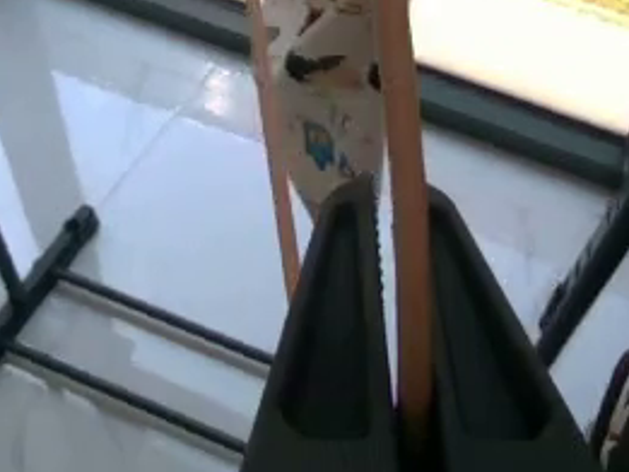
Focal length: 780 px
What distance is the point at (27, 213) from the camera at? 129.8 centimeters
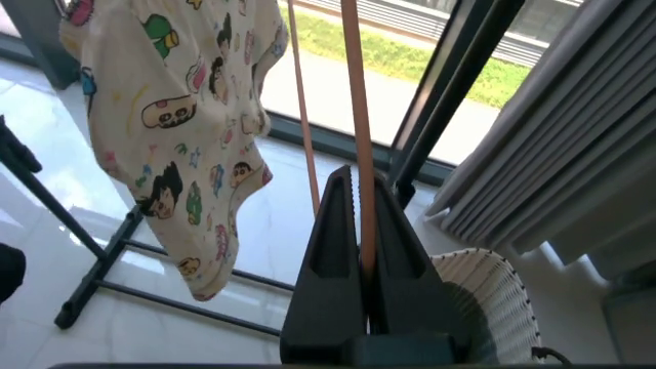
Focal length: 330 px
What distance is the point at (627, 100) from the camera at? 79.2 centimeters
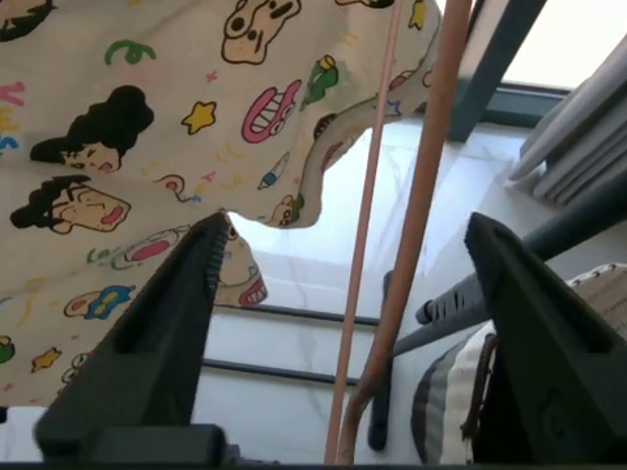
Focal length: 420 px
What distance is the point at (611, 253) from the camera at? 100.3 centimeters
